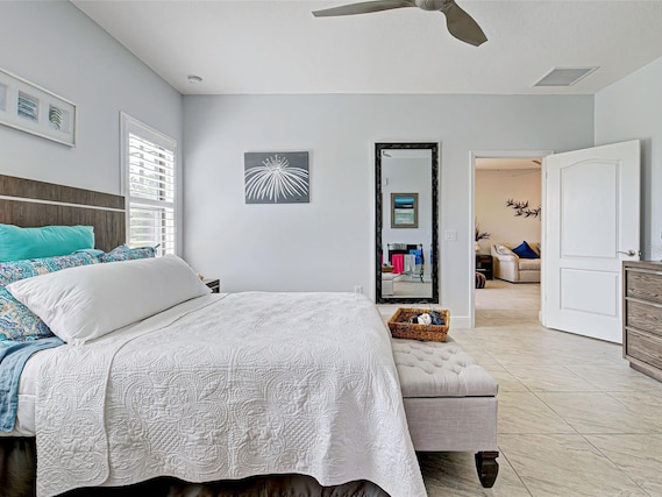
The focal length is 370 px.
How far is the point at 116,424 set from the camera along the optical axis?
1276 mm

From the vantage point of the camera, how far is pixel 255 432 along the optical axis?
1.31 metres

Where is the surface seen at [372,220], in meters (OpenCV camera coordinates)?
(0.47, -0.32, 4.22)

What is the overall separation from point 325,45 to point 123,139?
183cm

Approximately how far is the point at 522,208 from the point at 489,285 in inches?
99.3

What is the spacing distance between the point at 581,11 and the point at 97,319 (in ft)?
11.7

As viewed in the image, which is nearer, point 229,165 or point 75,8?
point 75,8

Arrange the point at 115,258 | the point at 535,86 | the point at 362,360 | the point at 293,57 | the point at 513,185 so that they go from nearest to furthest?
the point at 362,360 < the point at 115,258 < the point at 293,57 < the point at 535,86 < the point at 513,185

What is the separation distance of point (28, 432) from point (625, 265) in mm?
3960

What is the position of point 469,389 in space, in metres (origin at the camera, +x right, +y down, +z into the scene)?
(0.58, 0.59, 1.57)

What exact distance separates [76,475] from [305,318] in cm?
112

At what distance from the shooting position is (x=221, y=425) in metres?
1.30

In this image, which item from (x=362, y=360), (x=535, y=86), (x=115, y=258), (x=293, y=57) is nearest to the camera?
(x=362, y=360)

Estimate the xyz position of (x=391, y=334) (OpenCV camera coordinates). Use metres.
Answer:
(0.36, 0.52, 2.23)

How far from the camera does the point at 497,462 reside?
173 cm

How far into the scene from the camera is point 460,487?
5.38ft

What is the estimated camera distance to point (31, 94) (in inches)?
82.0

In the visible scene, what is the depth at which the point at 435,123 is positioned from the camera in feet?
13.9

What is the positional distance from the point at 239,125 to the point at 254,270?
167 cm

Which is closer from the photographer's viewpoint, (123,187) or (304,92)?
(123,187)

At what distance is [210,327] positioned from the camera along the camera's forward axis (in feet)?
5.62

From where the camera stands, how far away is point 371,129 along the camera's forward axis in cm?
420

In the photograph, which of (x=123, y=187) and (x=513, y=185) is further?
(x=513, y=185)
